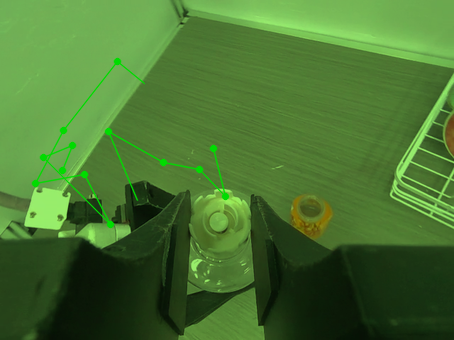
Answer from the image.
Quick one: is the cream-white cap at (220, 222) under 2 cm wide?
No.
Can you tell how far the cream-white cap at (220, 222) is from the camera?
Maybe 13.1 cm.
